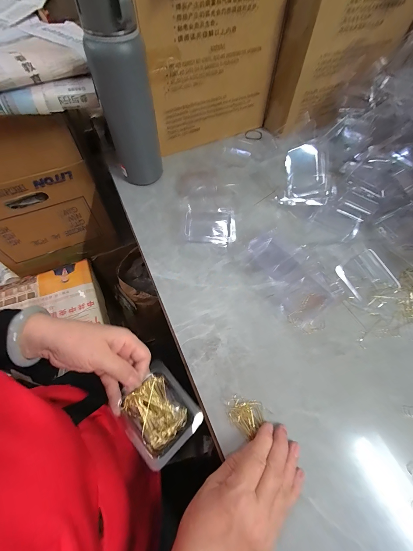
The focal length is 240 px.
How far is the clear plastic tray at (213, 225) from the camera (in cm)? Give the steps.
Opposite edges: (184, 227), (235, 227)
Physical span ≈ 9.2 cm
Span in the image = 235 - 184 = 51 px
Distance from the camera = focal length · physical span / span in the image = 240 · 9.2 / 51 = 43.3 cm
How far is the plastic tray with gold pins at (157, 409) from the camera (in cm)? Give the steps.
Opposite edges: (124, 395), (174, 456)
Physical span ≈ 9.4 cm
Span in the image = √((174 - 124)² + (456 - 395)²) = 79 px
Distance from the camera = focal length · physical span / span in the image = 240 · 9.4 / 79 = 28.6 cm
